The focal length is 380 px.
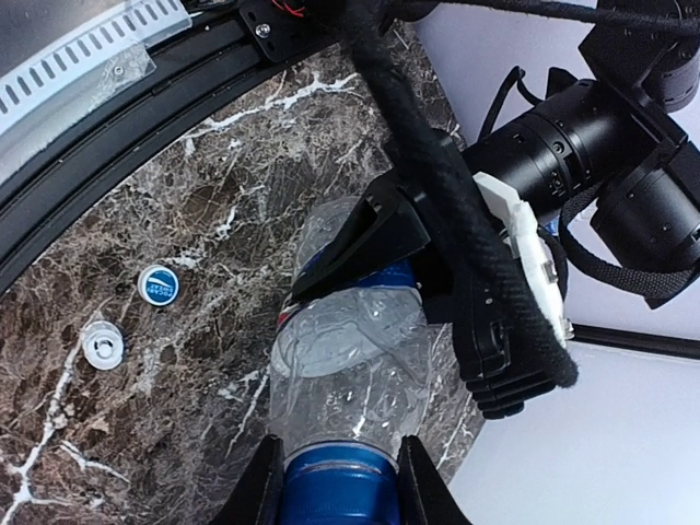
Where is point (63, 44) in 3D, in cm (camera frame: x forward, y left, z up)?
(19.6, 20.9, 16.6)

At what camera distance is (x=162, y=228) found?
0.270 m

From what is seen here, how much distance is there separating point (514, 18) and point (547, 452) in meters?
0.733

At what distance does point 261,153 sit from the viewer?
32.3 centimetres

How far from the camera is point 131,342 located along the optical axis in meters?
0.258

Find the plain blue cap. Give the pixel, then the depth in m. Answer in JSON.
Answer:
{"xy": [333, 481], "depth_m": 0.079}

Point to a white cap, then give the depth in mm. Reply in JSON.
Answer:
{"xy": [101, 345], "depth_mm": 223}

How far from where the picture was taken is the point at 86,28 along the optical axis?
0.672 ft

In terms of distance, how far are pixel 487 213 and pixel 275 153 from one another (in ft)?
0.770

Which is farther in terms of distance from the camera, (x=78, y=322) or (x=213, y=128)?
(x=213, y=128)

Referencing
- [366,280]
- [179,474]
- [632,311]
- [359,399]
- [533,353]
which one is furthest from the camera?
[632,311]

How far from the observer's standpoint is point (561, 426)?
59.9 cm

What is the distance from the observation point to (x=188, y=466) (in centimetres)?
29.0

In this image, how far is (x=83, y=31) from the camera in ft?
0.669

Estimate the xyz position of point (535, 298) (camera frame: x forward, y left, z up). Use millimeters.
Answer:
(90, -52, -9)

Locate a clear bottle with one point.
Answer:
[347, 361]

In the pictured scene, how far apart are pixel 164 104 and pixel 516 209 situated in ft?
0.884

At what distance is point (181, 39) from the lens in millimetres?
259

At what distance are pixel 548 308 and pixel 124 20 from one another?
13.29 inches

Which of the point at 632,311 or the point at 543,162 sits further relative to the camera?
the point at 632,311
